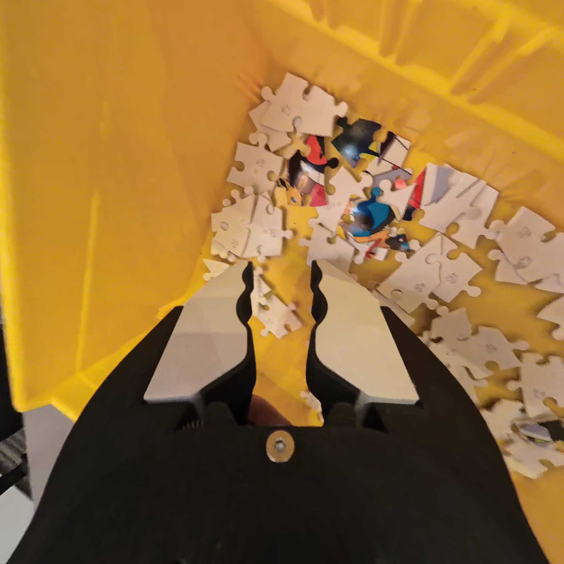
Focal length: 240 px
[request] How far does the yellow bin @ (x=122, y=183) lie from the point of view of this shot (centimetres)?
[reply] 9.5 centimetres
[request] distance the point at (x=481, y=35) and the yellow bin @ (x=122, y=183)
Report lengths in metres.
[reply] 0.116 metres
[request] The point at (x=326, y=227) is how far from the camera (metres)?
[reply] 0.137 metres
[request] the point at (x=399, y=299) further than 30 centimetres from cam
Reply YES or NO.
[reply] NO
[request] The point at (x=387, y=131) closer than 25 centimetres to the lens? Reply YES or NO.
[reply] YES
